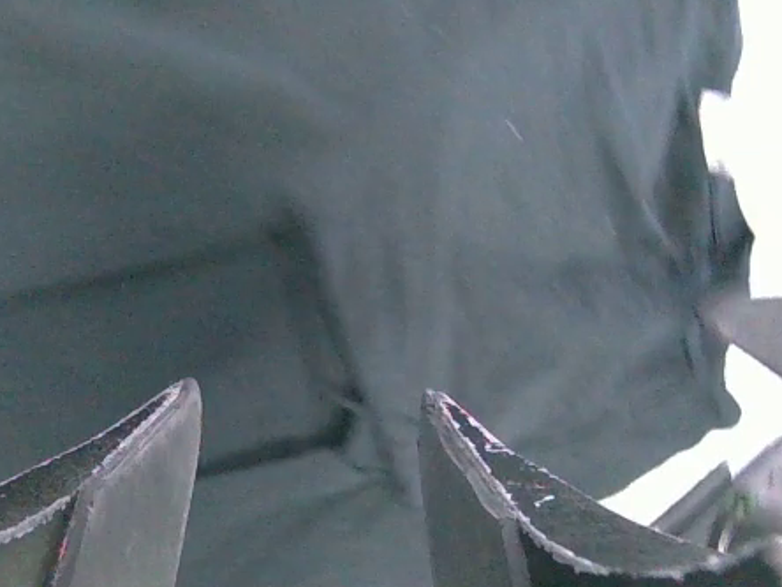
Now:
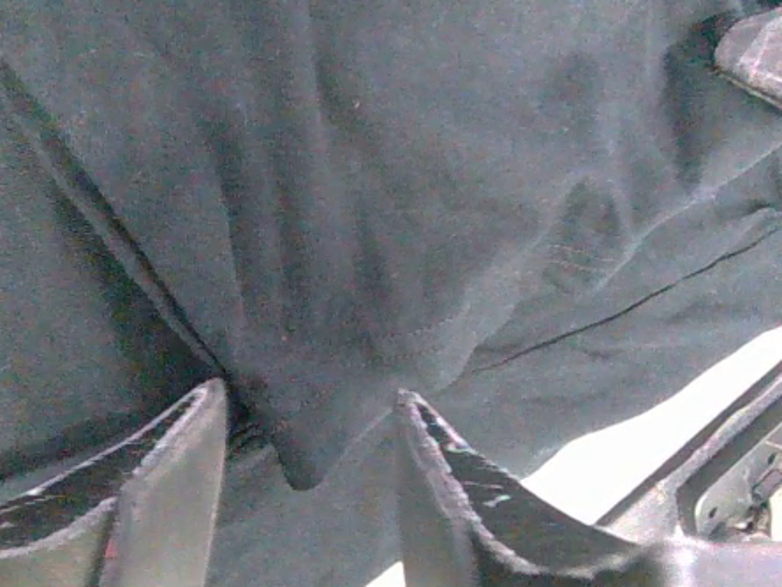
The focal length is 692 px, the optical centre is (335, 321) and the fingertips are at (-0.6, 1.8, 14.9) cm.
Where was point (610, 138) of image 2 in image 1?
[595, 309]
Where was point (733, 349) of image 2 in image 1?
[659, 462]
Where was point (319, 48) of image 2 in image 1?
[448, 233]
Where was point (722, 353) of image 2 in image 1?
[652, 464]
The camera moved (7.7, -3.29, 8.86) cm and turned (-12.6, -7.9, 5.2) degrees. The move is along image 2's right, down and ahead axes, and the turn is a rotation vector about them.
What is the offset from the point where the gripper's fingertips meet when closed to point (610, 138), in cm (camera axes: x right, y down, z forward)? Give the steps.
In image 1: (595, 309)
Lens distortion: small
Corrected for the turn = (595, 309) rotated by (12.6, 7.9, -5.2) degrees = (712, 117)
Shift in x = 712 - 610 = 102 px
Pixels from centre = 712 - 335 = 377 px
Depth = (focal length * move right - pixels from centre * move ahead) / shift = (692 * 7.7 - 377 * 8.86) / 102 = (5328.4 - 3340.22) / 102 = 1988.18 / 102 = 19.5 cm
Right of the camera = (x - centre x) * depth / focal length = (610 - 335) * 19.5 / 692 = 7.7 cm
Down from the camera = (y - centre y) * depth / focal length = (138 - 321) * 19.5 / 692 = -5.2 cm
From the fingertips = (right, down, depth) - fingertips = (7.7, -5.2, 19.5) - (-0.6, 1.8, 14.9) = (8.3, -7.0, 4.6) cm
Between the fingers? no
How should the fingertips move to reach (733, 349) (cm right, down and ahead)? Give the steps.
In image 1: (659, 462)
Lens distortion: small
Corrected for the turn = (659, 462) rotated by (12.6, 7.9, -5.2) degrees = (783, 277)
Shift in y = 277 - 349 = -72 px
Pixels from centre = 277 - 321 = -44 px
Depth = (focal length * move down - pixels from centre * move ahead) / shift = (692 * (-3.29) - (-44) * 8.86) / (-72) = (-2276.68 - (-389.84)) / (-72) = -1886.84 / (-72) = 26.2 cm
Right of the camera = (x - centre x) * depth / focal length = (733 - 335) * 26.2 / 692 = 15.1 cm
Down from the camera = (y - centre y) * depth / focal length = (349 - 321) * 26.2 / 692 = 1.1 cm
From the fingertips = (right, down, depth) - fingertips = (15.1, 1.1, 26.2) - (-0.6, 1.8, 14.9) = (15.7, -0.7, 11.3) cm
Between the fingers? no
